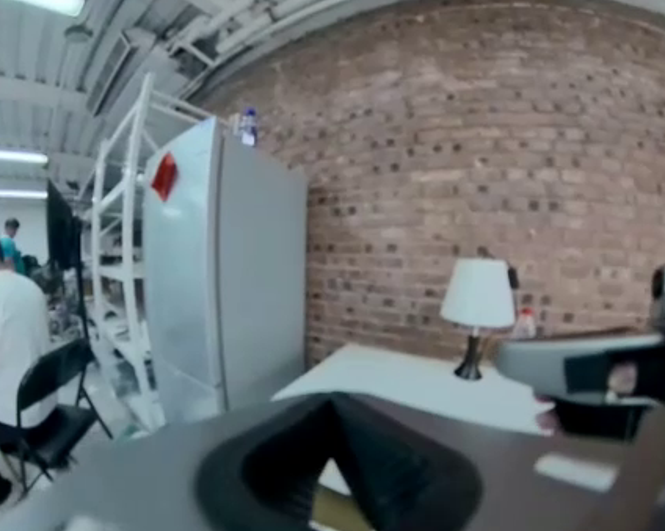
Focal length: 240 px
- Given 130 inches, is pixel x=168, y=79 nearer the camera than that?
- yes
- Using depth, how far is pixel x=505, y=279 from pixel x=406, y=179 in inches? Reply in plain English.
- Taking depth into account, pixel x=505, y=279 and pixel x=406, y=179 are 22.2 inches apart.
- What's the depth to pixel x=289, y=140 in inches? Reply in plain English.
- Relative to the camera, pixel x=289, y=140 sits at a depth of 47.1 inches.
